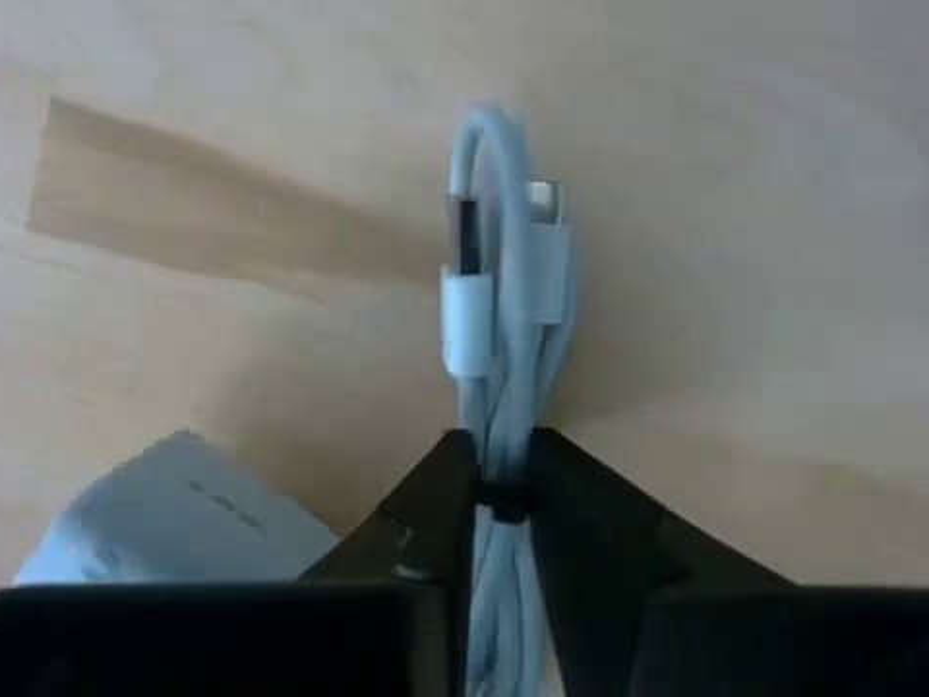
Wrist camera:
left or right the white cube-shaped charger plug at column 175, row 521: left
